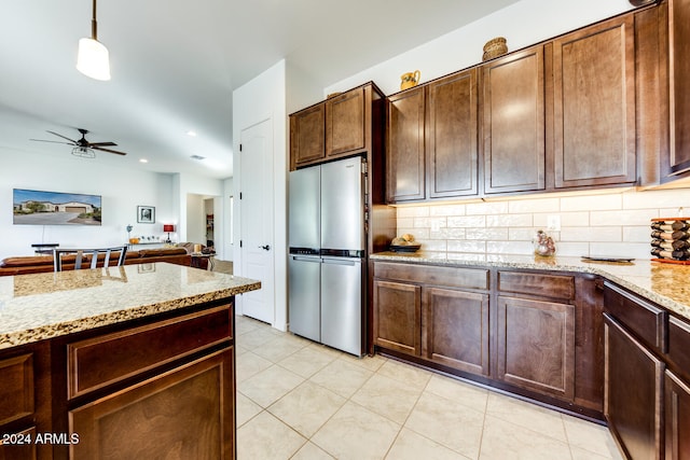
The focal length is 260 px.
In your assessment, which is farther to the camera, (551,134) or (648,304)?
(551,134)

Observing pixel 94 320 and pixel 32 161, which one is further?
pixel 32 161

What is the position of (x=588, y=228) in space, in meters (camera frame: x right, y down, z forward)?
(1.80, -0.01, 1.89)

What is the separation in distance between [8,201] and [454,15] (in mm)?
8885

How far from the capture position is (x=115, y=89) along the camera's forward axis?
334 centimetres

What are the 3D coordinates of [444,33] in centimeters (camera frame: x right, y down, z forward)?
(97, -191, 249)

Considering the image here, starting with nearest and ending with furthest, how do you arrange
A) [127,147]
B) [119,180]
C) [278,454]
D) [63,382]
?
[63,382] < [278,454] < [127,147] < [119,180]

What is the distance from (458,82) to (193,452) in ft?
8.96

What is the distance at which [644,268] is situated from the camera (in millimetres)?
1377

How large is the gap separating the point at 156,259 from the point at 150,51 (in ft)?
9.07

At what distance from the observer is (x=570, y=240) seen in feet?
6.39

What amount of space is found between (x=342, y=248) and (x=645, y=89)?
2.20 metres

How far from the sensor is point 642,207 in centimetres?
173

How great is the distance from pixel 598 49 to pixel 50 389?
9.75 feet

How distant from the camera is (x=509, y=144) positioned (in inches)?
74.5

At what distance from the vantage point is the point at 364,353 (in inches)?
88.3

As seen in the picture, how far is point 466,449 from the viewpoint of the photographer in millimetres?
1304

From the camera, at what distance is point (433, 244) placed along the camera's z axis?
2.51 m

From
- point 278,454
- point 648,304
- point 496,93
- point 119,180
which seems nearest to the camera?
point 648,304

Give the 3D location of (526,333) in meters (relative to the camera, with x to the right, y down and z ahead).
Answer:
(1.14, 0.65, 1.61)

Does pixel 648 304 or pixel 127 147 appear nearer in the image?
pixel 648 304

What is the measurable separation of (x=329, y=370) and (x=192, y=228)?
8632 mm

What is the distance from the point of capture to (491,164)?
6.41ft
